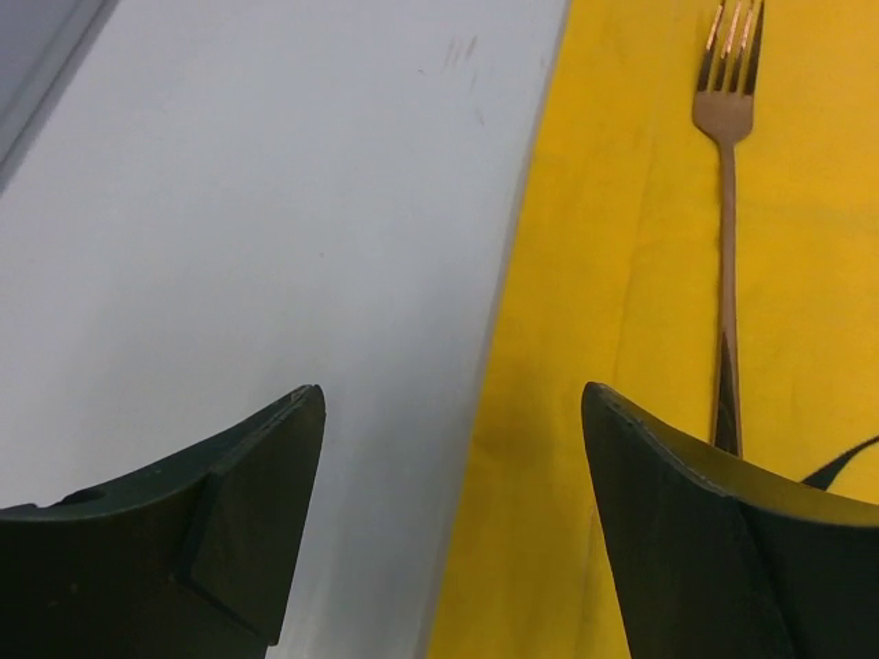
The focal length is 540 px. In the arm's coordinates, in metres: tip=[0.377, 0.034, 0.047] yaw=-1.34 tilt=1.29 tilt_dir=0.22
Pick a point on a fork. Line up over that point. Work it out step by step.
Fork: pixel (721, 106)
Where the gripper would land: (450, 424)
Offset right in the picture ≈ 0.110 m
Offset up in the picture ≈ 0.127 m
Picture right, in the arm's axes = (cos(yaw), sin(yaw)) = (cos(-1.34), sin(-1.34)) = (0.229, -0.973)
Picture up, in the arm's axes = (-sin(yaw), cos(yaw)) = (0.973, 0.229)
Move = offset right × picture right + offset up × picture up = 0.110 × (0.229, -0.973) + 0.127 × (0.973, 0.229) = (0.149, -0.078) m
Goal = tip + move = (0.377, 0.034) + (0.149, -0.078) = (0.526, -0.044) m
Distance to move = √(0.149² + (-0.078)²) = 0.168 m
Already lined up (within 0.02 m)? 0.168 ≥ 0.02, so no
